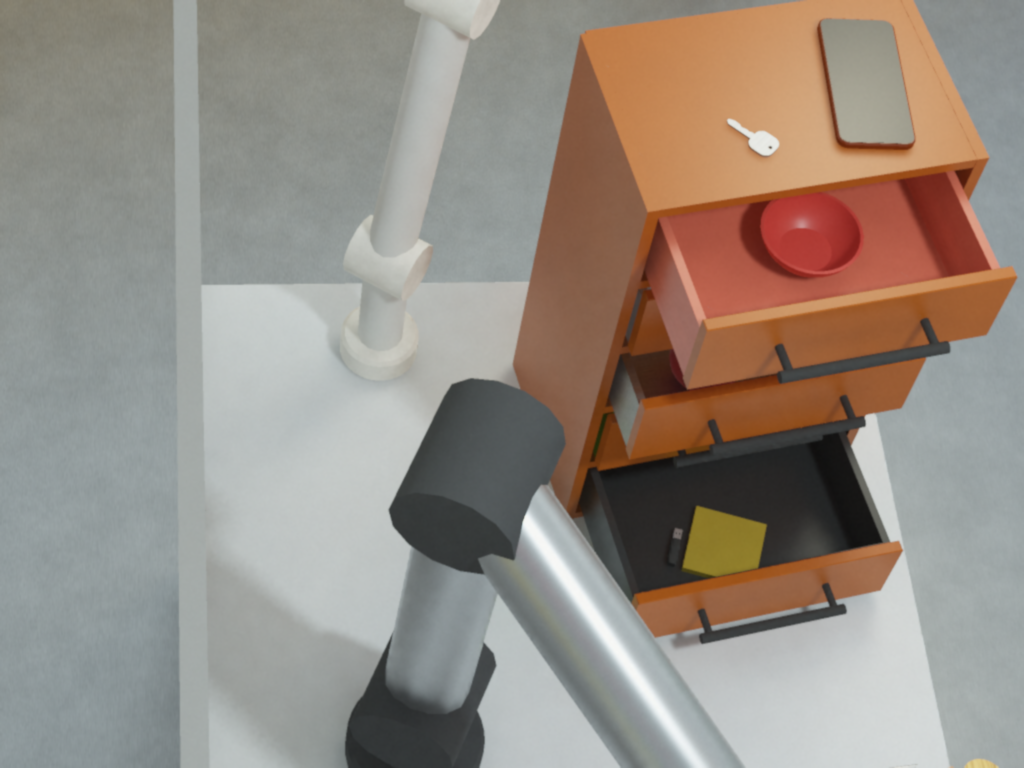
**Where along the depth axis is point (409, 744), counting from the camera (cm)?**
Relative to the camera, point (409, 744) sits at a depth of 194 centimetres.

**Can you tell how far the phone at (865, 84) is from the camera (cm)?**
The phone at (865, 84) lies at roughly 189 centimetres from the camera.

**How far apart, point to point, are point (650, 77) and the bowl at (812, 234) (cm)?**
Straight-line distance, point (650, 77) to the bowl at (812, 234): 21 centimetres.

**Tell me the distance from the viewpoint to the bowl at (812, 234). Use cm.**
Along the camera's viewing axis, the bowl at (812, 234) is 193 centimetres out.

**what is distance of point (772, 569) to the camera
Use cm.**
Point (772, 569) has a depth from the camera of 212 centimetres.

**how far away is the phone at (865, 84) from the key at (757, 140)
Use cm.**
From the key at (757, 140) to the phone at (865, 84) it is 12 centimetres.

